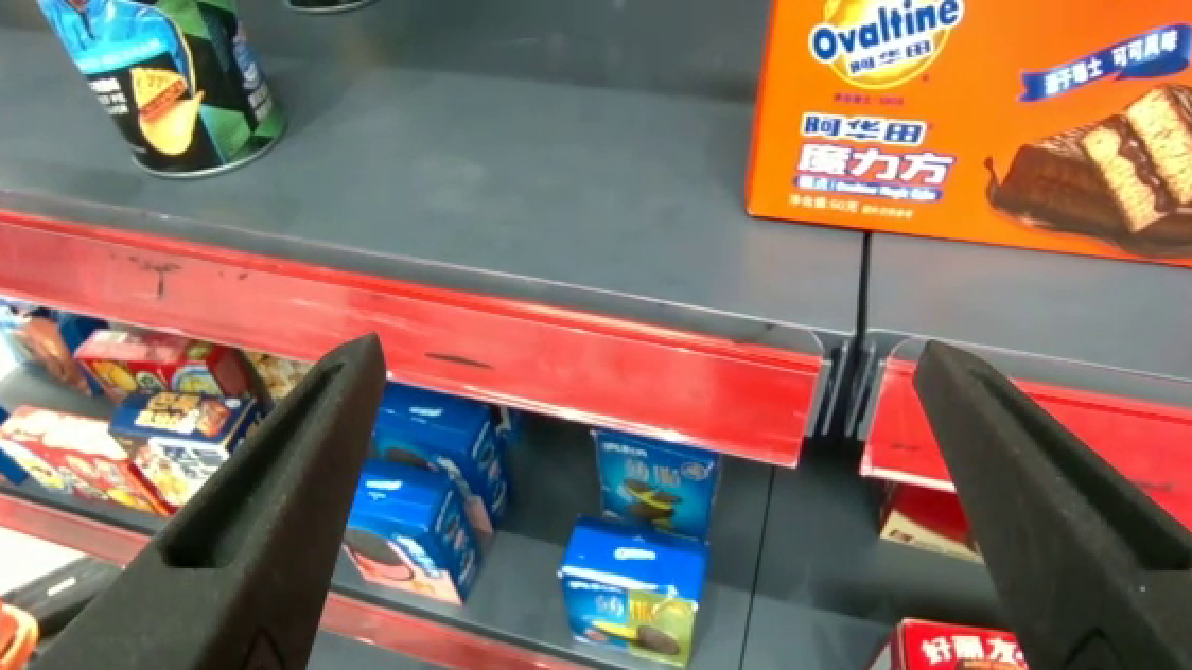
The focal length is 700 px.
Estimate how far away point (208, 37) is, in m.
0.271
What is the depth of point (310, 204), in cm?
28.8
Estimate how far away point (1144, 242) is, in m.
0.231
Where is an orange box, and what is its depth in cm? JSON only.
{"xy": [1044, 126], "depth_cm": 21.3}
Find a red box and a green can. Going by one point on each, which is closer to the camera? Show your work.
Red box: pixel (134, 361), depth ≈ 64.9 cm
Green can: pixel (164, 56), depth ≈ 26.6 cm
Depths: 26.6 < 64.9
Answer: green can
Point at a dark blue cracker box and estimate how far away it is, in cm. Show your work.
Pixel: (635, 569)
Opposite edges: (561, 574), (698, 605)
Span in the image = √((698 - 561)² + (605 - 574)²) = 140 px
Actual span ≈ 9.7 cm
Distance from the camera = focal length × actual span / span in the image = 700 × 9.7 / 140 = 48.5 cm
